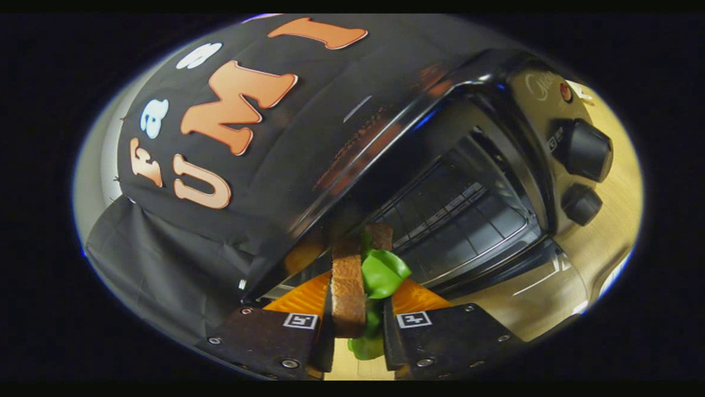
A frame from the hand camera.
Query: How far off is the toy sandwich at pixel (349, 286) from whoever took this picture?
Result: 0.092 meters
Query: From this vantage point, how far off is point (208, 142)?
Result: 0.527 meters
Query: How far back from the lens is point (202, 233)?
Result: 0.893 meters
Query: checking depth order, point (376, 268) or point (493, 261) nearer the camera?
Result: point (376, 268)
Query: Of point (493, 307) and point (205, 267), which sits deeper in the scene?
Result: point (205, 267)
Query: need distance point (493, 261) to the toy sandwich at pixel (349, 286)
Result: 0.125 meters
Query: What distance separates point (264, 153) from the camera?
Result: 0.596 meters
